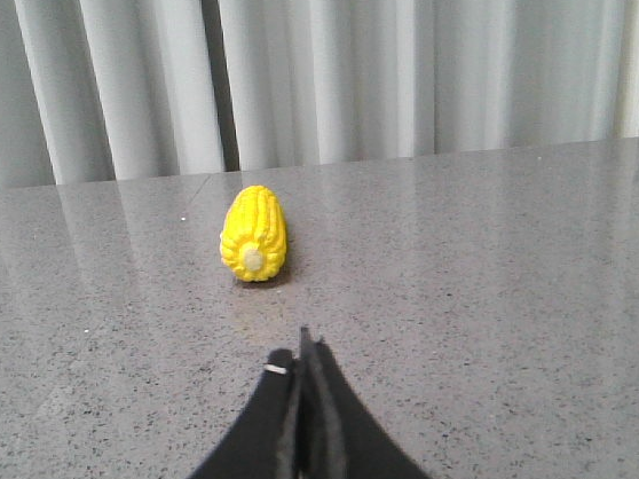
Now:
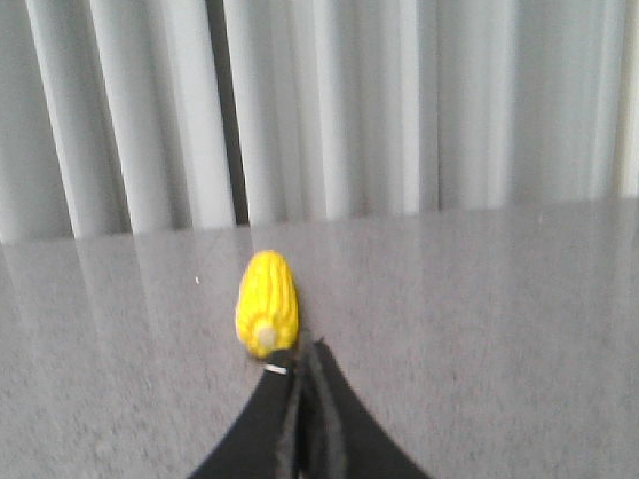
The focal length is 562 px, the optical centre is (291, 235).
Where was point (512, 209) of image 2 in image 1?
[510, 151]
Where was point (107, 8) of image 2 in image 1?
out of view
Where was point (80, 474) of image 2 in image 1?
[53, 389]
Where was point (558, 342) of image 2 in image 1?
[557, 262]
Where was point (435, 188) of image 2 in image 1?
[431, 130]
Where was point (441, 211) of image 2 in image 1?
[437, 153]
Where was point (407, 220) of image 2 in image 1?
[402, 162]
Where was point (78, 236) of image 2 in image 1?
[60, 182]
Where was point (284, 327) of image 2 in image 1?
[271, 250]
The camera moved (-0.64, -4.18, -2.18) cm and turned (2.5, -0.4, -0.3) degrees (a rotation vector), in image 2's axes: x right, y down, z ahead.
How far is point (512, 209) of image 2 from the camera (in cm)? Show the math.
Match in image 1: (510, 151)
Lens distortion: small
Corrected for the turn = (510, 151) rotated by (-2.5, 0.4, 0.3) degrees = (514, 177)
Parallax in y = 177 - 209 = -32 px
Pixels from centre = 177 - 235 = -58 px
Depth = (focal length × move down - pixels from centre × move ahead) / parallax = (562 × (-4.18) - (-58) × (-2.18)) / (-32) = (-2349.16 - 126.44) / (-32) = -2475.6 / (-32) = 77.4 cm
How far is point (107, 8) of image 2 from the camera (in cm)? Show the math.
Match in image 1: out of view, so can't triangulate
Depth by eye ≈ 72.7 cm
